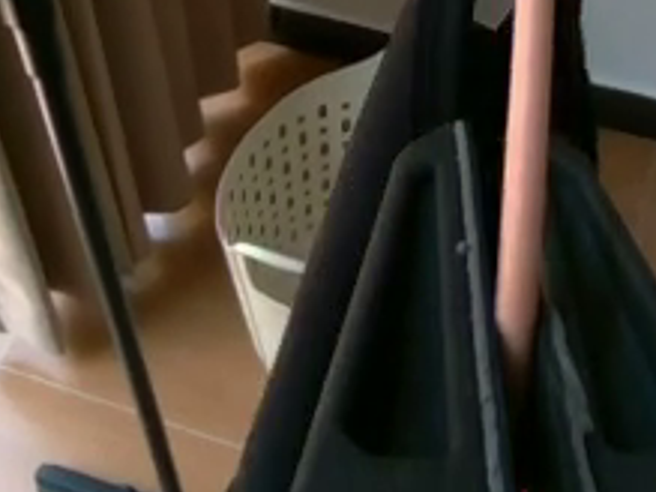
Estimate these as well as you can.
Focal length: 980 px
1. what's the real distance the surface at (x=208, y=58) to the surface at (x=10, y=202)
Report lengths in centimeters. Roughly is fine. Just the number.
55
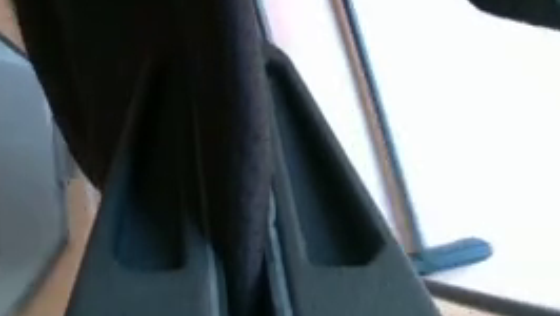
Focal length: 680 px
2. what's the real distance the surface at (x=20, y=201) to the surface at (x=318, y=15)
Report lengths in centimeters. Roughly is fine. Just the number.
62
